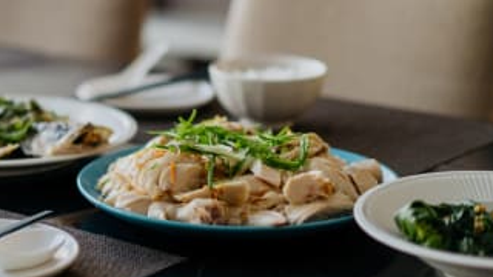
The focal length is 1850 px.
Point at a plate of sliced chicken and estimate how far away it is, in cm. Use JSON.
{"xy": [231, 180], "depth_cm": 146.4}
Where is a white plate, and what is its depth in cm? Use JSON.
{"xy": [74, 110], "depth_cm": 182.1}
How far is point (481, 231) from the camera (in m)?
1.351
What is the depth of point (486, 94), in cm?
209.0
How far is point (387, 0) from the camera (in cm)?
216.8
